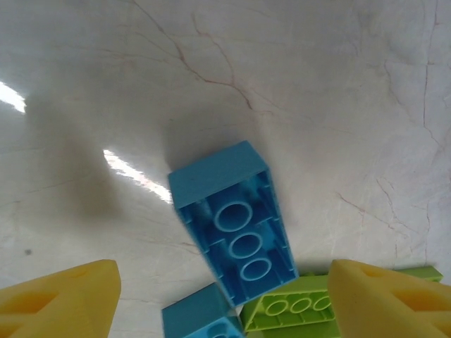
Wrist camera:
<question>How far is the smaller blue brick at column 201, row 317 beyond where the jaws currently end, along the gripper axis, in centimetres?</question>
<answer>The smaller blue brick at column 201, row 317 is 1.9 centimetres ahead.</answer>
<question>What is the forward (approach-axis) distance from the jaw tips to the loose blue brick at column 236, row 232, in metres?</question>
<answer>0.010 metres or so.</answer>
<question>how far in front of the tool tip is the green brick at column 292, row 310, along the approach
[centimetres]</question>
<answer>3.8 centimetres more.</answer>
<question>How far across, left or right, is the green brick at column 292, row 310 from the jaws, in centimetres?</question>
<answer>Just about 4.0 centimetres to the right.</answer>
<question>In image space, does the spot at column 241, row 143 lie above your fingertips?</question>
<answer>Yes.</answer>
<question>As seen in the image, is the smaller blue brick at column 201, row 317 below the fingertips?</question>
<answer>Yes.</answer>
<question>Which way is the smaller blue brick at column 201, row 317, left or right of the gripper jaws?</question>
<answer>It's left for the smaller blue brick at column 201, row 317.</answer>
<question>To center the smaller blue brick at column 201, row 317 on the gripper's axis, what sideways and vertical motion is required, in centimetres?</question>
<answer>The gripper should go 1.0 centimetres to the left and 4.8 centimetres down.</answer>
